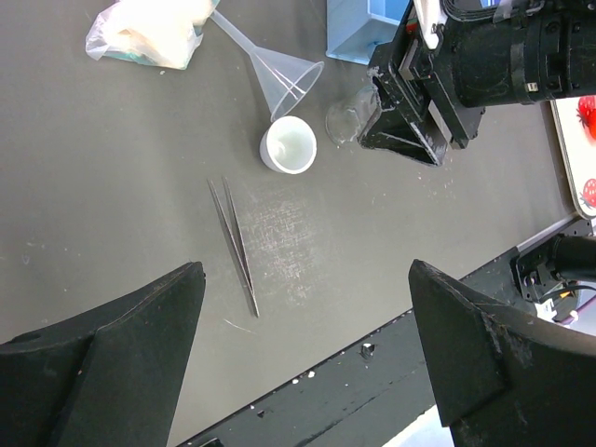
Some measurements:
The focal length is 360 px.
camera range to pixel x=238, y=263 (cm): 31
depth offset pixel x=224, y=264 relative to pixel x=413, y=54 (cm): 10
distance from camera to pixel x=186, y=142 (cm): 29
camera depth of pixel x=142, y=89 (cm): 28
camera-to-pixel x=346, y=418 distance (cm): 36
